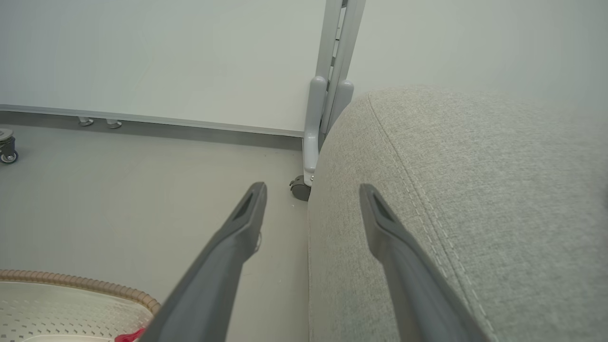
Would the spot at [403, 276] be farther from the viewpoint than the spot at [123, 322]?
Answer:
nope
How far off is the spot at [126, 241] from whoever took this picture? Roughly is fine.
Answer:
44 cm
How much distance separates the camera from the spot at [316, 23]? Roughly is fine.
Answer:
49 cm
Is the spot at [282, 280] further away from the camera than the spot at [515, 30]?
Answer:
nope
The spot at [136, 19] — depth? Roughly is fine.
Answer:
48 cm
